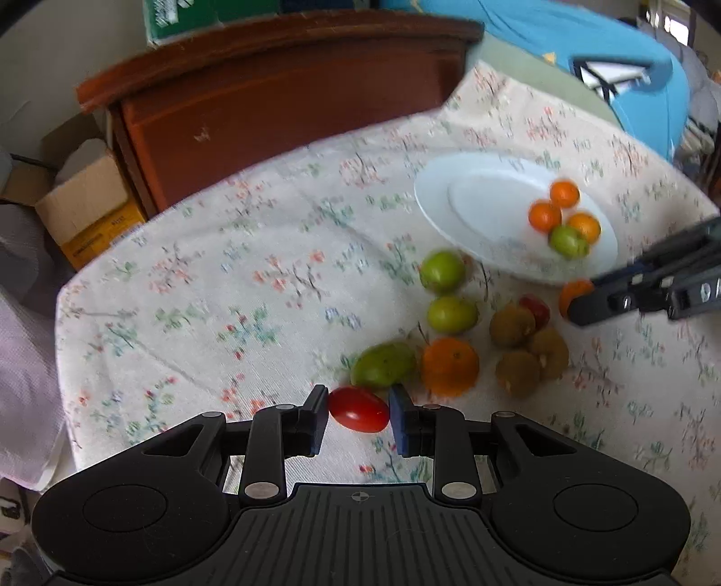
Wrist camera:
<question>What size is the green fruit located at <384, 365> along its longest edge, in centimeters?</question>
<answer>3.3 centimeters or so.</answer>
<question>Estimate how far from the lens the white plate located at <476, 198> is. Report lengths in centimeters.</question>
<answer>Close to 29.5 centimeters.</answer>
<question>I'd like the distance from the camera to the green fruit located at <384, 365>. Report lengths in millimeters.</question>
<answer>Its depth is about 170 millimeters.</answer>
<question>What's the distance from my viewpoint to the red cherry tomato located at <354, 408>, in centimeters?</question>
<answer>The camera is 14.4 centimeters from the red cherry tomato located at <354, 408>.</answer>
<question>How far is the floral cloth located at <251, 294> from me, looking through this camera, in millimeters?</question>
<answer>The camera is 229 millimeters from the floral cloth located at <251, 294>.</answer>
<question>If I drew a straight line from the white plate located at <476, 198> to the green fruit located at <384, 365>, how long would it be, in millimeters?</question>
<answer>Approximately 209 millimeters.</answer>
